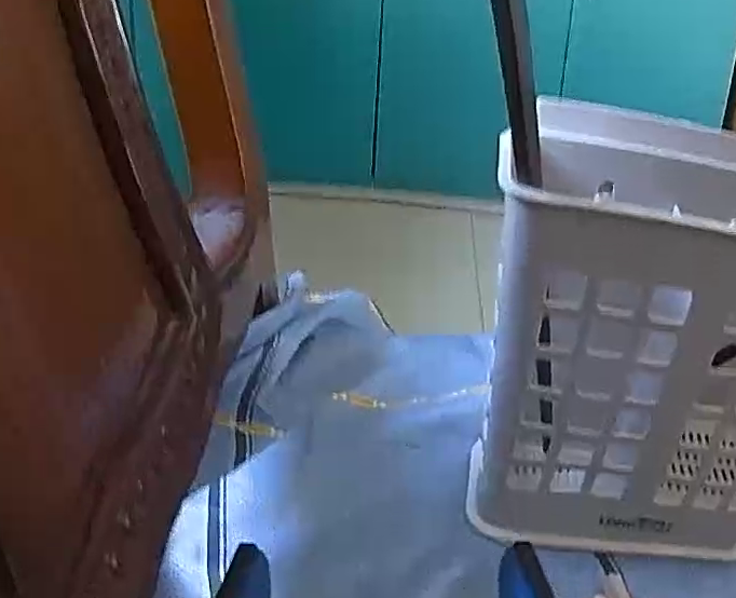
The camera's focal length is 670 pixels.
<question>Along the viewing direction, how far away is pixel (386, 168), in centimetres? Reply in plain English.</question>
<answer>From the lens, pixel (386, 168) is about 160.9cm away.</answer>
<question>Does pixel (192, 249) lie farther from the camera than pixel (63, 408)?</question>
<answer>yes</answer>
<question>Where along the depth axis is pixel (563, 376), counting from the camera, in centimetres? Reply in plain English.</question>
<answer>Pixel (563, 376) lies at roughly 22.3cm from the camera.</answer>
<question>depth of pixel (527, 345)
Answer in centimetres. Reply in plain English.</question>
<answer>Pixel (527, 345) appears at a camera distance of 21.9cm.</answer>
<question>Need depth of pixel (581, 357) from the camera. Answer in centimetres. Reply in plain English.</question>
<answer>The range from the camera to pixel (581, 357) is 21.7cm.</answer>
